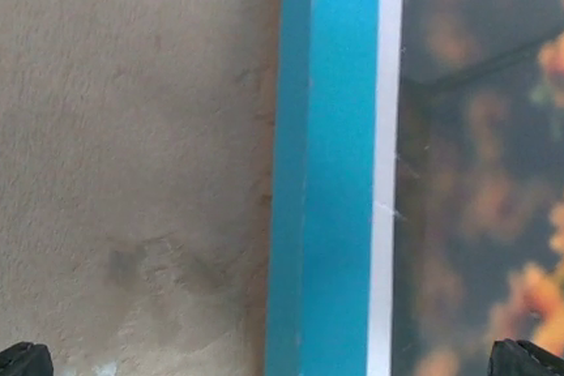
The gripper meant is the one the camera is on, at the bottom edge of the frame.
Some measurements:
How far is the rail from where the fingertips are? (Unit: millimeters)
around 48 mm
